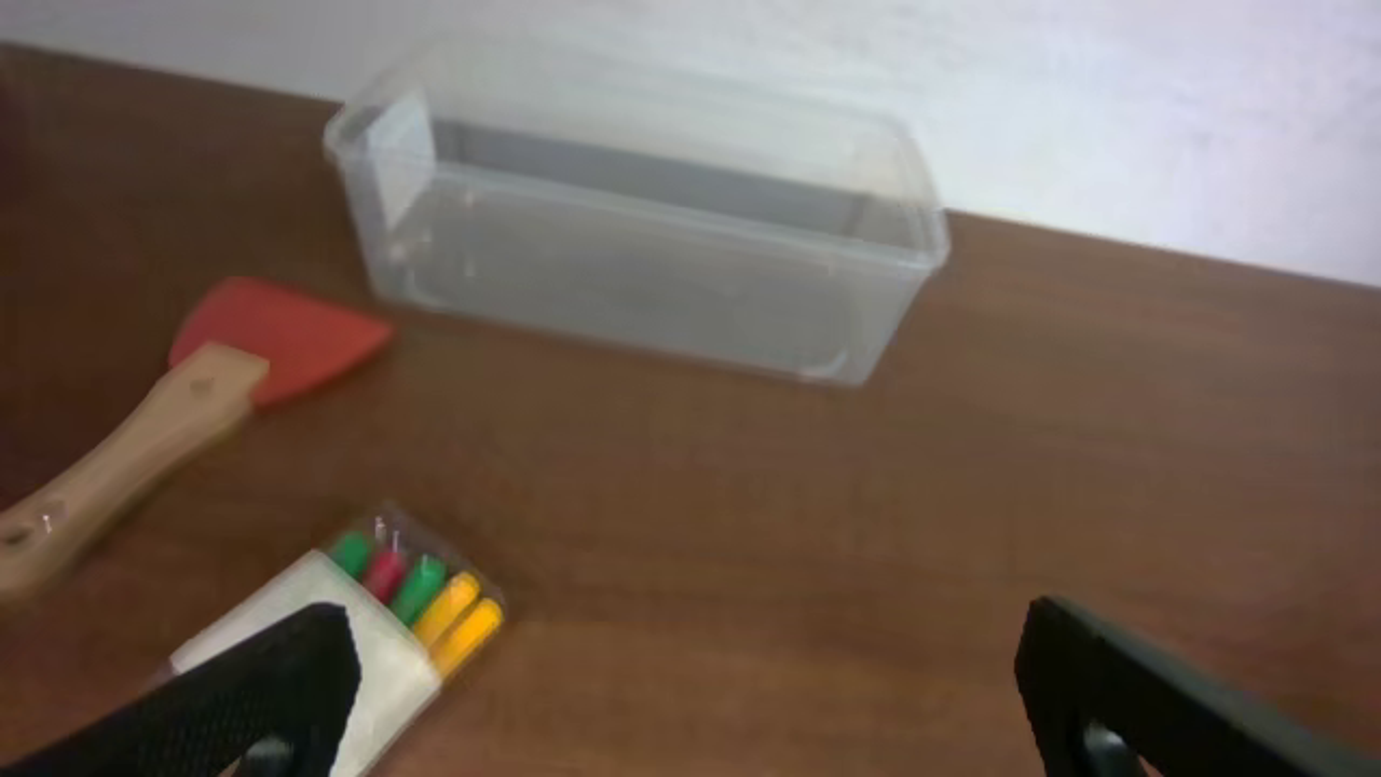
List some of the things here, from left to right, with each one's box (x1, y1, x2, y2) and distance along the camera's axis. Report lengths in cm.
- red spatula: [0, 278, 391, 598], 34.3 cm
- clear plastic container: [168, 503, 507, 777], 25.6 cm
- clear plastic container: [324, 39, 947, 384], 33.5 cm

